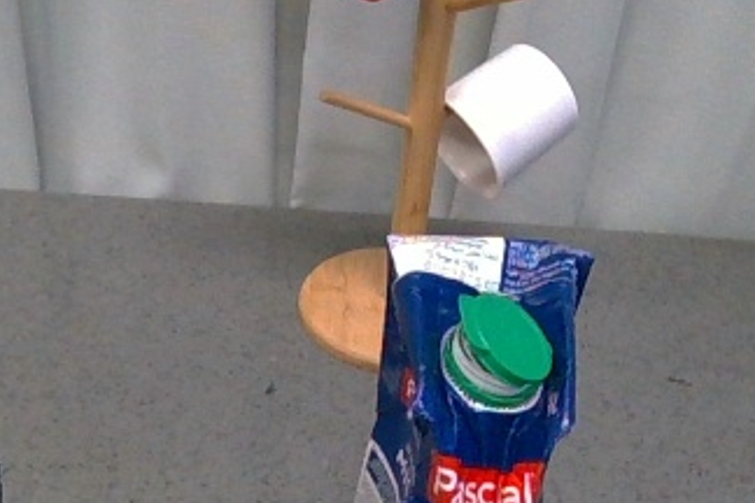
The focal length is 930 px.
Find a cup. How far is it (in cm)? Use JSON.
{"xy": [511, 110], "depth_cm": 52.5}
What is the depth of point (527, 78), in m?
0.531
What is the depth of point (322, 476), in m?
0.490
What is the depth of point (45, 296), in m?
0.612
